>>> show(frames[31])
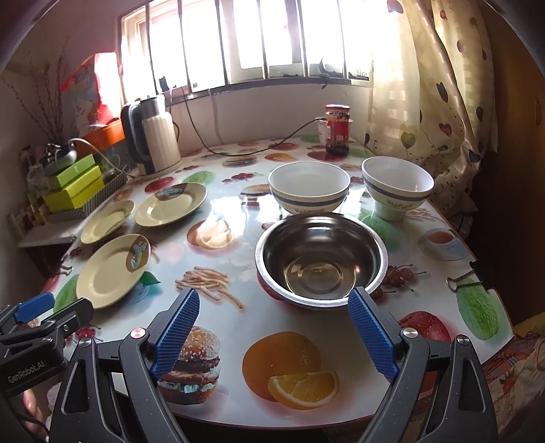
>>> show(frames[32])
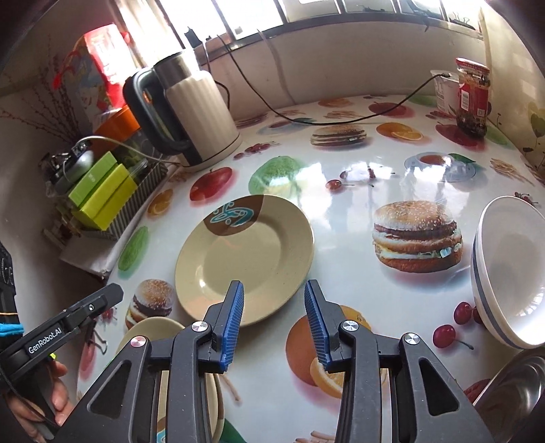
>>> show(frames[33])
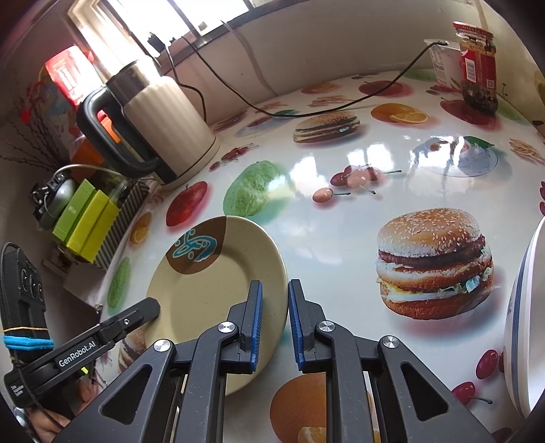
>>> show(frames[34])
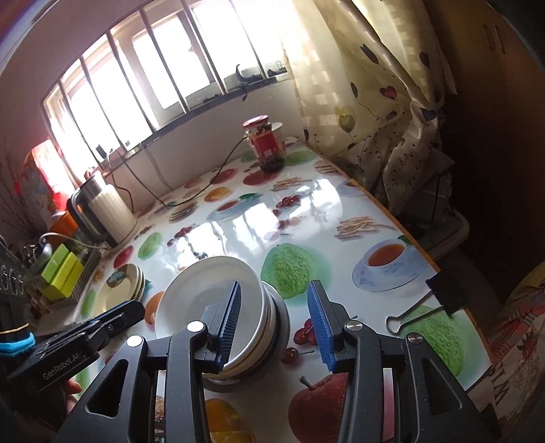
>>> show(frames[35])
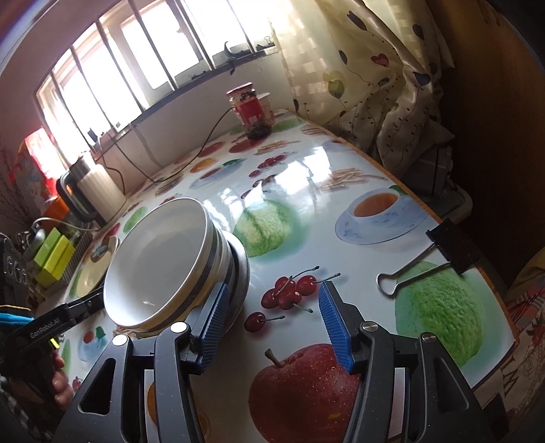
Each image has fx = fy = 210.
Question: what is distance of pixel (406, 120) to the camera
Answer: Around 0.366 m.

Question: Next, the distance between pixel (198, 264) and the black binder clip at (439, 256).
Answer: Around 0.180 m.

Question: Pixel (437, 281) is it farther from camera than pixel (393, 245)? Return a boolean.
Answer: False

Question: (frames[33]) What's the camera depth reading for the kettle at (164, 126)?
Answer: Around 0.266 m.

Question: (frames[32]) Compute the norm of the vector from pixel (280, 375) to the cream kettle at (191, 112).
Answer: Around 0.390 m.

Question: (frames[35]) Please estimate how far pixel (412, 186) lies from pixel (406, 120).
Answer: Around 0.220 m.

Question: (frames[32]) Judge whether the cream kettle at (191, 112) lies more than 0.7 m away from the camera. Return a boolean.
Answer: False

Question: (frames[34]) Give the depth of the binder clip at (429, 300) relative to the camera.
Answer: Around 0.166 m.

